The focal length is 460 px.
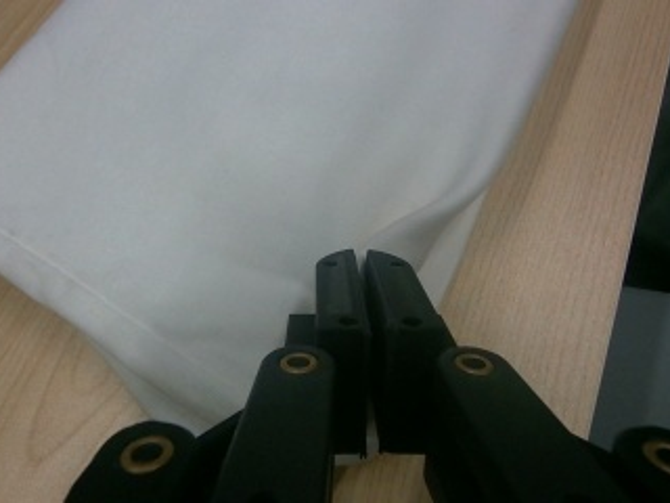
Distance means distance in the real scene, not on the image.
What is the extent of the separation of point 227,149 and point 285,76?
37 millimetres

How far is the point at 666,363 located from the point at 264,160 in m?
0.249

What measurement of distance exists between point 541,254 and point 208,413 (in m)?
0.099

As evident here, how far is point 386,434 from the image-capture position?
0.251 feet

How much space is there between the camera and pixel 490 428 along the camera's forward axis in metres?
0.056

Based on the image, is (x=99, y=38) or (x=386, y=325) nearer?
(x=386, y=325)

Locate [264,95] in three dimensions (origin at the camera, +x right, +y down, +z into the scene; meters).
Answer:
(-0.024, -0.054, 0.156)

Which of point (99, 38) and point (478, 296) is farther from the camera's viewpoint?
point (99, 38)

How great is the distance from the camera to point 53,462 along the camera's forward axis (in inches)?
4.52

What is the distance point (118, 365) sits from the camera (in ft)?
0.360

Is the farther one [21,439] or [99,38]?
[99,38]

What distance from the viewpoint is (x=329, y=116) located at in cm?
14.7

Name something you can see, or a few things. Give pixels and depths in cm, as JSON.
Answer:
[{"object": "white fabric", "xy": [216, 158], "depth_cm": 14.2}]

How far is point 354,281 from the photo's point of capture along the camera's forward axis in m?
0.092

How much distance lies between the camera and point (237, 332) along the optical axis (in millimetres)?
108

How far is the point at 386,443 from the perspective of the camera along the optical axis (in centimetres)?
7.7

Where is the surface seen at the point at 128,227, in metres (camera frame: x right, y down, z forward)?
(-0.061, -0.007, 0.131)

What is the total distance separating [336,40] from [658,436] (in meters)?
0.150
